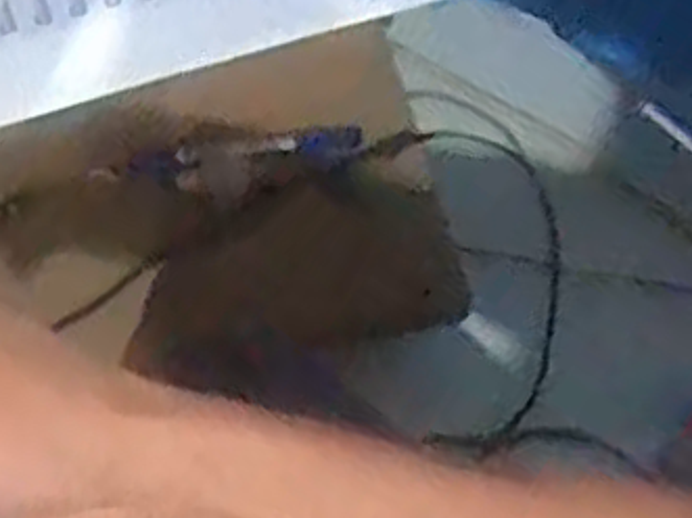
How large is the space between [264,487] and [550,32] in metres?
0.446

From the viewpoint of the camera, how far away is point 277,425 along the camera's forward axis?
1.147 feet

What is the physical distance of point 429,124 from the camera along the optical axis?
0.859 metres

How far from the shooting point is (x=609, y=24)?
0.693 meters

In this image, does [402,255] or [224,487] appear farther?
[402,255]

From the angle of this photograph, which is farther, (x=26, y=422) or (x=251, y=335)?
(x=251, y=335)

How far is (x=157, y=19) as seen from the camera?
50.2 cm

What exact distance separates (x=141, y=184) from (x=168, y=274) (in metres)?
0.052

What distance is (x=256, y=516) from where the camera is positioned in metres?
0.351

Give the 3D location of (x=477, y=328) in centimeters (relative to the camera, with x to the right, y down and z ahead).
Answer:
(7.7, 4.1, 74.2)

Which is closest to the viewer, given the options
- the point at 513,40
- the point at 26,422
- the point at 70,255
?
the point at 26,422

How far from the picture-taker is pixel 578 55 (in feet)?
2.392

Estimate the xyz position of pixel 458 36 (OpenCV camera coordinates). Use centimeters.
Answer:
(7.1, -14.0, 77.5)

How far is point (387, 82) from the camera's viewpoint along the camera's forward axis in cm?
74.9

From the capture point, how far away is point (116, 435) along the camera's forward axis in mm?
334

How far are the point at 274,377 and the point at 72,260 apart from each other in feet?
0.419

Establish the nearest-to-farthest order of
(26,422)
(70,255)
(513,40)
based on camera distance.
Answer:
(26,422) → (70,255) → (513,40)

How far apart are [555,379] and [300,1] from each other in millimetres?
341

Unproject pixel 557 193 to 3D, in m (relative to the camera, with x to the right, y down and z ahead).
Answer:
(0.129, -0.041, 0.770)

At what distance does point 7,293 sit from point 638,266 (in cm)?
37.9

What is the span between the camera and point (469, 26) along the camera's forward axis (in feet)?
2.500

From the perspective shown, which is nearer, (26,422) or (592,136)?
(26,422)

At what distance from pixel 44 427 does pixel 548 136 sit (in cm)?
54.2
